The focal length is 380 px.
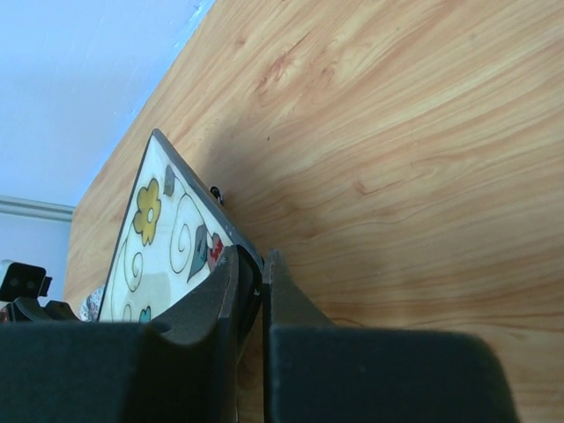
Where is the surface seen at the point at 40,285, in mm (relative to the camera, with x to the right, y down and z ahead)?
(-269, 82, 412)

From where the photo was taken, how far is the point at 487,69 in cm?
14.3

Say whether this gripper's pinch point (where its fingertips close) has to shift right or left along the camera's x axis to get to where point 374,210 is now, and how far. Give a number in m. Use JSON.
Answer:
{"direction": "right", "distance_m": 0.052}

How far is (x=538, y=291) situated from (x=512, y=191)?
0.033m

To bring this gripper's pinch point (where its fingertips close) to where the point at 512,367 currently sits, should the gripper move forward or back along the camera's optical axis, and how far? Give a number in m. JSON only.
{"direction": "back", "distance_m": 0.028}

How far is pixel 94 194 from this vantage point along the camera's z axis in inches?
27.15

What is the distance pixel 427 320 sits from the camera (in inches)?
5.72

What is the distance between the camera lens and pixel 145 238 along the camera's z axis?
0.826ft

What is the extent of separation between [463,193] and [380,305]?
5.7cm

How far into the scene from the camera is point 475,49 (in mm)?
149

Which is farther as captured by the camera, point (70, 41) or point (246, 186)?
point (70, 41)

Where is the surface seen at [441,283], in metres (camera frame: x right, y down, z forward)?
(0.060, 0.027, 0.144)

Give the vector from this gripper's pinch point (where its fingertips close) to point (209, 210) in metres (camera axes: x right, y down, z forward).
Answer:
(-0.024, -0.019, 0.029)

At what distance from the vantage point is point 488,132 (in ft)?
0.456

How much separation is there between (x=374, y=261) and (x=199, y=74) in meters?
0.287

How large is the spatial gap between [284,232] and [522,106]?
13.3 centimetres

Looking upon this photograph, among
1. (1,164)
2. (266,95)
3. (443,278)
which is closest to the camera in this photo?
(443,278)

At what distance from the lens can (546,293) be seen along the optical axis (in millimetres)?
117

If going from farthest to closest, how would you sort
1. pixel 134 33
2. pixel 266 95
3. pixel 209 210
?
pixel 134 33 > pixel 266 95 > pixel 209 210

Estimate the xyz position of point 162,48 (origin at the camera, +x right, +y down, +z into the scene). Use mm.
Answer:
(-139, -188, 432)

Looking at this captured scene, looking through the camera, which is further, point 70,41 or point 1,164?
point 1,164

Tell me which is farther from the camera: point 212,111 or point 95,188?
point 95,188

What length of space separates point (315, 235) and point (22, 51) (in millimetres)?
434

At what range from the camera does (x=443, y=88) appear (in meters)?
0.157

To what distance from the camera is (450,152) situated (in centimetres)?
15.0

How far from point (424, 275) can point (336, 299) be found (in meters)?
0.048

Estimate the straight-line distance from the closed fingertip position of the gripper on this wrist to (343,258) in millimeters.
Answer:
53
